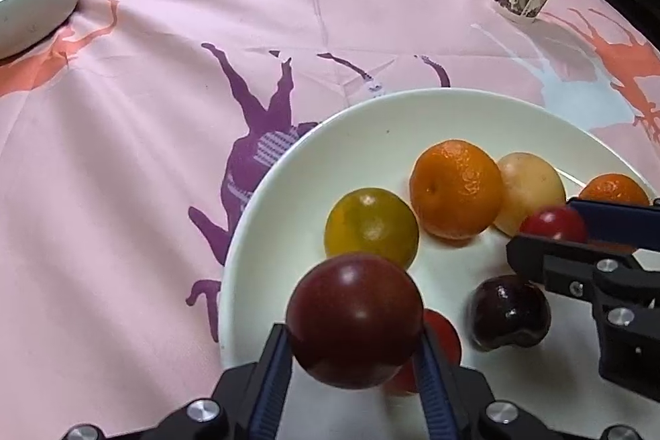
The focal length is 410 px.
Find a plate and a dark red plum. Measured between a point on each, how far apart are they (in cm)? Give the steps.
Plate: at (386, 125), depth ≈ 20.6 cm
Dark red plum: at (355, 330), depth ≈ 9.6 cm
Offset across the image ≈ 7.8 cm
Depth offset = 20.6 − 9.6 = 11.0 cm
Straight-line distance = √(offset across the image² + depth offset²) = √(7.8² + 11.0²) = 13.5 cm
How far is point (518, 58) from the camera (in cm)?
31.2
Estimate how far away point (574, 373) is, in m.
0.167
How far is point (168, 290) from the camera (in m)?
0.170
